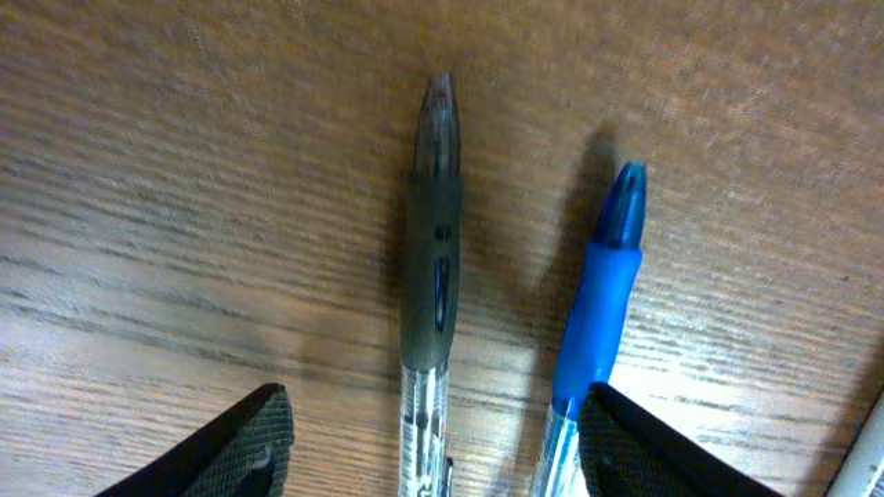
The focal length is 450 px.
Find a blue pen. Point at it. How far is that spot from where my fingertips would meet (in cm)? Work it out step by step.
Where the fingertips would meet: pixel (438, 408), depth ≈ 9.5 cm
Blue pen: pixel (612, 261), depth ≈ 8.9 cm
Ahead = object depth − fingertip depth = 8.9 − 9.5 = -0.6 cm
Right of the fingertips ≈ 3.5 cm
Down from the fingertips ≈ -3.1 cm
Straight-line distance = √(ahead² + right² + down²) = √((-0.6)² + 3.5² + (-3.1)²) = 4.7 cm
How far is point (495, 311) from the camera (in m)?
0.102
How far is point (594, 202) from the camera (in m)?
0.095
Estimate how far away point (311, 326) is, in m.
0.099
